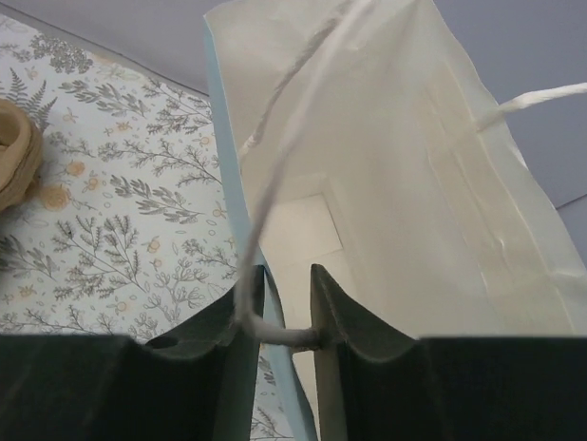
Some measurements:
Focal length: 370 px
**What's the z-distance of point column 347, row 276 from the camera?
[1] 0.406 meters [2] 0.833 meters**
1

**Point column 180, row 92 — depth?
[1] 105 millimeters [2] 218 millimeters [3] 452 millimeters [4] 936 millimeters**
3

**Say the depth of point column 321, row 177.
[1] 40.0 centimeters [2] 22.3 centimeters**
1

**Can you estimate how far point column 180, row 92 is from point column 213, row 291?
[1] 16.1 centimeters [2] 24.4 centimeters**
2

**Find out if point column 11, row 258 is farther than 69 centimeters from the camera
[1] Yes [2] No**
2

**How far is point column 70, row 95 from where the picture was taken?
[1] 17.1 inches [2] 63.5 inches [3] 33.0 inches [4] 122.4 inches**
1

